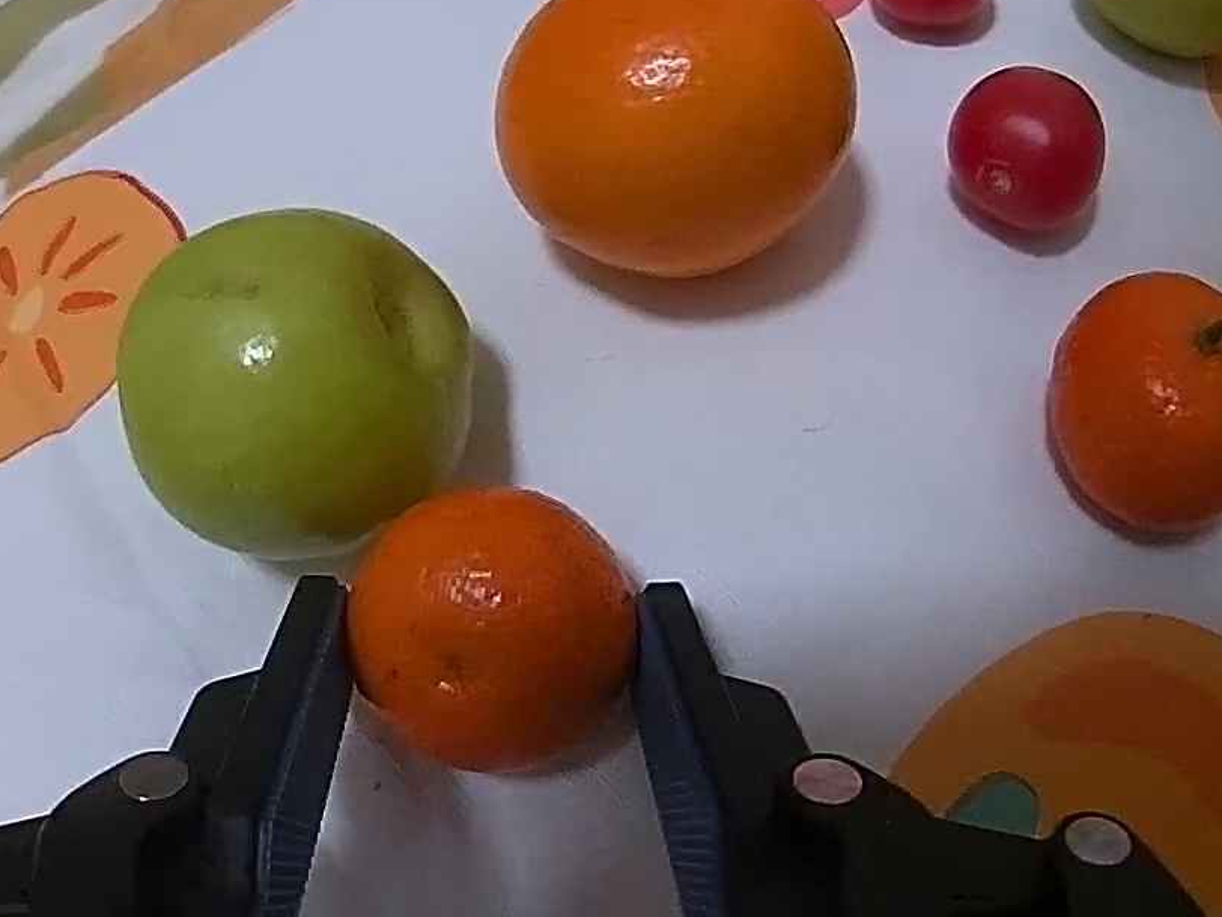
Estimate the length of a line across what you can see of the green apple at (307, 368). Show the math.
True size ≈ 5.2 cm
Edge pixels: (152, 495), (431, 269)
Size in pixels = √((431 − 152)² + (495 − 269)²) = 359 px
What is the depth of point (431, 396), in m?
0.128
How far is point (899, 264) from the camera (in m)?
0.154
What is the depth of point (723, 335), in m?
0.154
